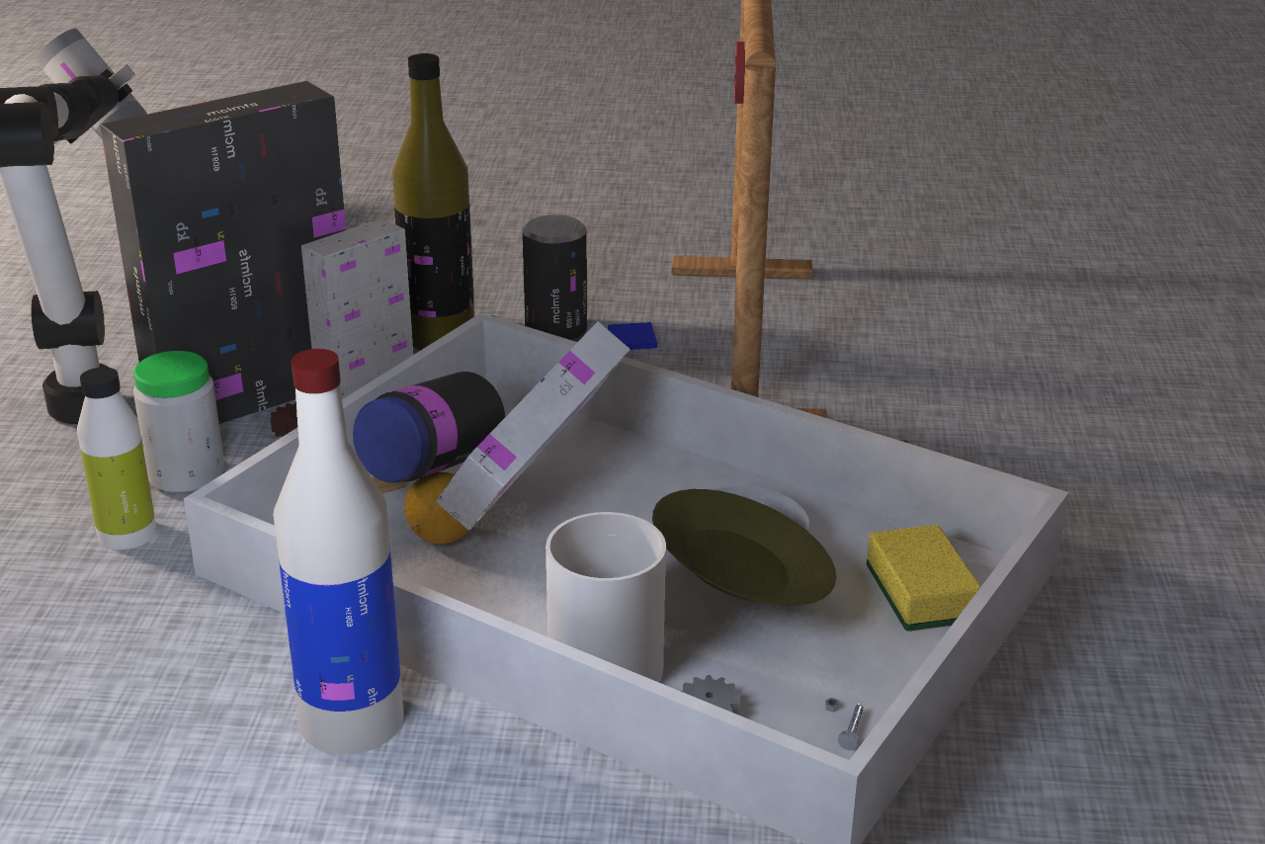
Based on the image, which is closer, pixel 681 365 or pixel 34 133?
pixel 34 133

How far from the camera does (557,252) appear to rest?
166.6 cm

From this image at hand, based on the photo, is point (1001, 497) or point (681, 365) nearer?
point (1001, 497)

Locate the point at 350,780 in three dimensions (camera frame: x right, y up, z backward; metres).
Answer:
(-0.198, -0.252, -1.154)

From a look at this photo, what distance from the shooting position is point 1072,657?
1278mm

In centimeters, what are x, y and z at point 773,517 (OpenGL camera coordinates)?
(11.6, -7.9, -135.4)

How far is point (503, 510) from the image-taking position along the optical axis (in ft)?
4.742

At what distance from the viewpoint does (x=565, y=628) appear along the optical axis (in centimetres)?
119.7

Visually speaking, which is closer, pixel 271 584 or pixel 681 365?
pixel 271 584

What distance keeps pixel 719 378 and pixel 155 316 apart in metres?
0.552

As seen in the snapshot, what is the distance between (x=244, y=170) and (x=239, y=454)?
262 mm

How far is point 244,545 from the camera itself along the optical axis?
1.308 m

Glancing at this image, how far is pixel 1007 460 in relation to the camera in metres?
1.530

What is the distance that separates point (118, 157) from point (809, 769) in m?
0.805

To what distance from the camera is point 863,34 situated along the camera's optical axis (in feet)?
8.742

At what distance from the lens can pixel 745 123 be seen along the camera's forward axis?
1.423m

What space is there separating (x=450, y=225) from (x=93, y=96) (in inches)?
17.44
